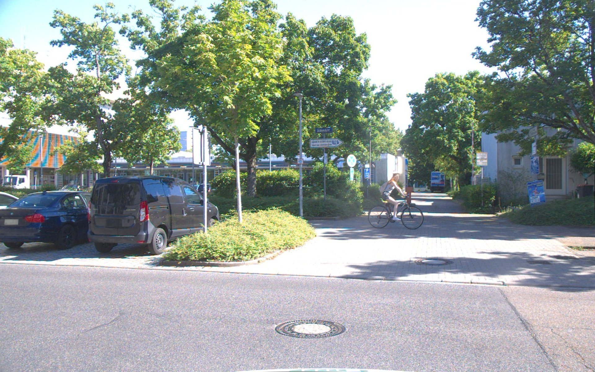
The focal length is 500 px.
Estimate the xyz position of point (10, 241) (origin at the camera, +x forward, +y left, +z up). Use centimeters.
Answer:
(1225, 714, -137)

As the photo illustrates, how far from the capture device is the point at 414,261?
1038cm

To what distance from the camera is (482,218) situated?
21.3m

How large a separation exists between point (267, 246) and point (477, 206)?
1844 centimetres

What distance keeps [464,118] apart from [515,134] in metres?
25.1

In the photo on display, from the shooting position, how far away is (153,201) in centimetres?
1164

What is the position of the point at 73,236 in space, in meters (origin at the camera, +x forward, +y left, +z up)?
(12.66, 5.79, -1.29)

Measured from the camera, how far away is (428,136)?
157 feet

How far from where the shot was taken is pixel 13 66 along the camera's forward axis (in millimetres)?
24677

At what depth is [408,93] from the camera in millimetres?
52644

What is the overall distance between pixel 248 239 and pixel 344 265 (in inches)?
89.6

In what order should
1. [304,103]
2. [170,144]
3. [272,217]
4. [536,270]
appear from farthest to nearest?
1. [170,144]
2. [304,103]
3. [272,217]
4. [536,270]

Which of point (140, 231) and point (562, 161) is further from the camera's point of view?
point (562, 161)

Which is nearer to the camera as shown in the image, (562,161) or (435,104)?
(562,161)

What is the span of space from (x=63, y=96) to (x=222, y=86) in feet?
45.5

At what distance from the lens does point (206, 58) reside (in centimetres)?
1126

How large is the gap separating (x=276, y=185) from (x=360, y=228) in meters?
7.93

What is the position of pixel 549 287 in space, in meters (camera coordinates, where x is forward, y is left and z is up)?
(8.05, -3.98, -1.60)

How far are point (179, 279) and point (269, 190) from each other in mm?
14373

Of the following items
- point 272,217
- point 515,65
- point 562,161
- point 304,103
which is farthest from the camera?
point 562,161

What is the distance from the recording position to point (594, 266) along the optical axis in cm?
959

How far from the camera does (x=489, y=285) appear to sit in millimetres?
8320

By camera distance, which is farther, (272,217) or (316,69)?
(316,69)
